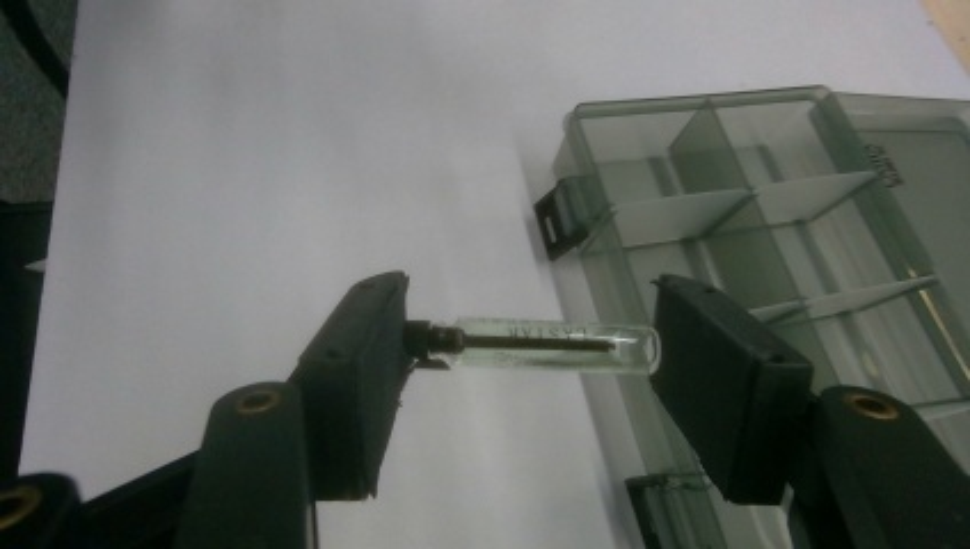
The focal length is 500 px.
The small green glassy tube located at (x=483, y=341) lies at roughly 8.5 cm from the camera.
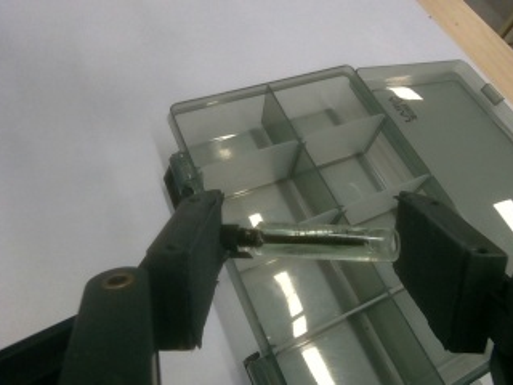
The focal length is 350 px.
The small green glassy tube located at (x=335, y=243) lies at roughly 8.4 cm from the camera.
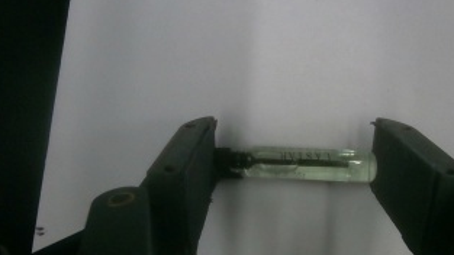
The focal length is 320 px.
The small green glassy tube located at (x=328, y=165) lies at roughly 8.7 cm from the camera.
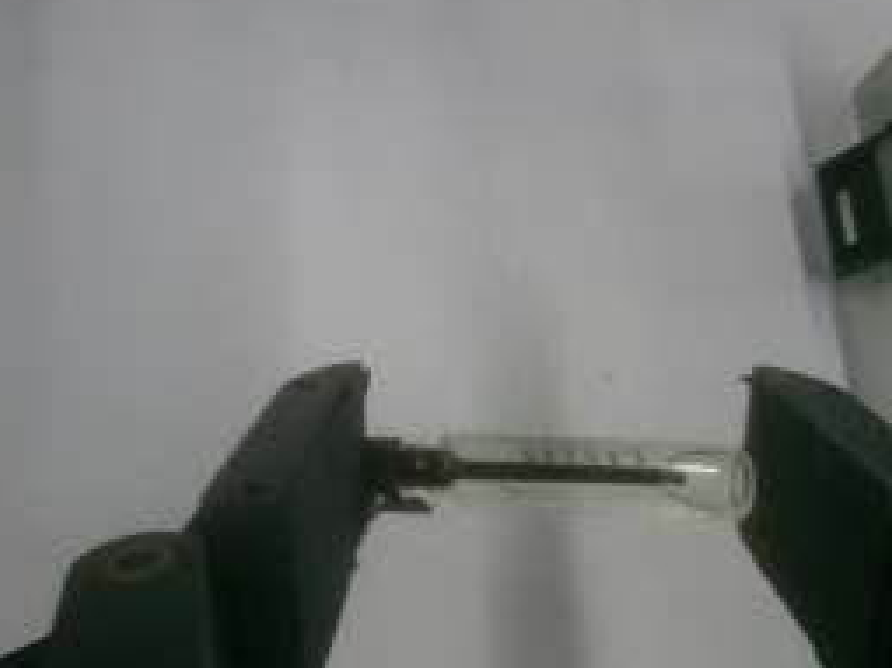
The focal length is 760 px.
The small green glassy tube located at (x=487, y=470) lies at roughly 8.5 cm from the camera.
